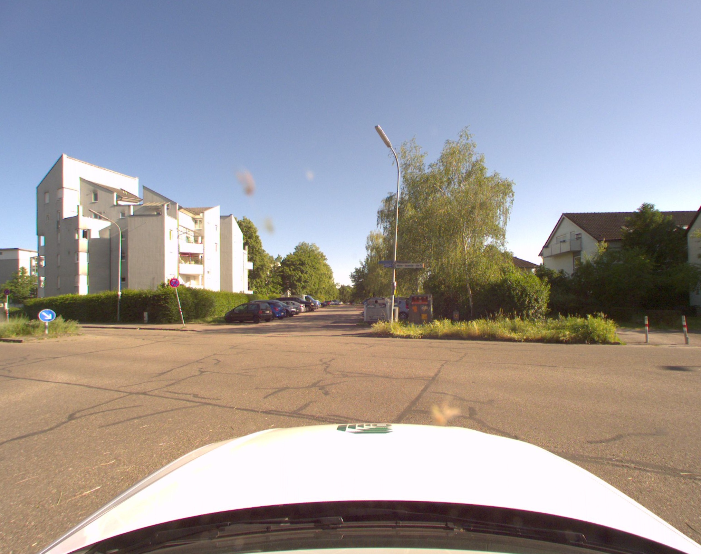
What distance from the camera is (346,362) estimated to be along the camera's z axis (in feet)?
27.0

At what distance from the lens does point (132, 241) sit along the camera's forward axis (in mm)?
40722

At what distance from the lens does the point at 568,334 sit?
1198cm

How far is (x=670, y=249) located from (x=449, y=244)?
21.6 m

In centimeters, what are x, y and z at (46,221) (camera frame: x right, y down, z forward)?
(-3858, -682, 4425)

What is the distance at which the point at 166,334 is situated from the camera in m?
18.5

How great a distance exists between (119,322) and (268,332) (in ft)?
58.3

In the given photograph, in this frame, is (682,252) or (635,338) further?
(682,252)

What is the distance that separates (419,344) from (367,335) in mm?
3828

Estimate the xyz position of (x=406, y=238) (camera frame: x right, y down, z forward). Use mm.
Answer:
(4152, -2730, 24466)

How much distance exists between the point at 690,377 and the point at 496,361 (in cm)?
344

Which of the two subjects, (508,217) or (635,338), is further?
(508,217)

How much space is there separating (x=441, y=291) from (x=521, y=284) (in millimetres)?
5559

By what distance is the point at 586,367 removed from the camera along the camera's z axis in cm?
703

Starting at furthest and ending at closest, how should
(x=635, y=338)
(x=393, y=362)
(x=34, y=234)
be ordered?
(x=34, y=234)
(x=635, y=338)
(x=393, y=362)

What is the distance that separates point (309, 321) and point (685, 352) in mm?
19596

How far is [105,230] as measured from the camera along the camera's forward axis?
43389mm

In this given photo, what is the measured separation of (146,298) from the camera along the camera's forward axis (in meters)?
27.1

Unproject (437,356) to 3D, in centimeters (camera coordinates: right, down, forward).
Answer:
(238, 215, 890)

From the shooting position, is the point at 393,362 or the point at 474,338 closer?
the point at 393,362

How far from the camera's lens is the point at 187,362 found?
9073 millimetres

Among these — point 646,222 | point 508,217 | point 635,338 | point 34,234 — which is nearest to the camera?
point 635,338

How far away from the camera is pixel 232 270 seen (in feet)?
188
